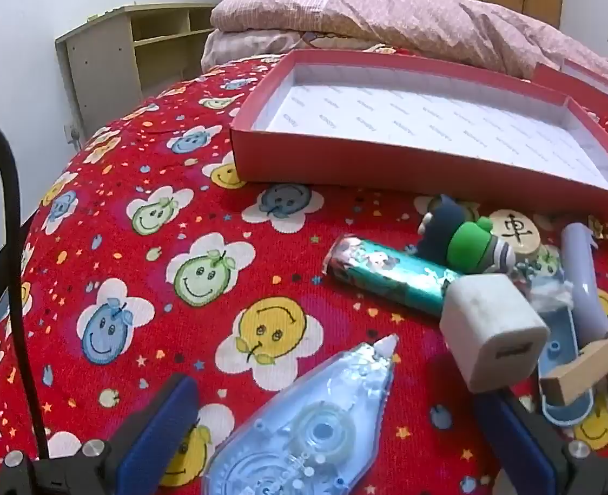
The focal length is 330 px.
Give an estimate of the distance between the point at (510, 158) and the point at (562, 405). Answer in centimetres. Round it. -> Around 18 cm.
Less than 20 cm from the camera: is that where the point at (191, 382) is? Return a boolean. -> True
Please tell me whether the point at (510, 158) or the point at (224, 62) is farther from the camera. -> The point at (224, 62).
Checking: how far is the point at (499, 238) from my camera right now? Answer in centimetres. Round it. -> Around 12 cm.
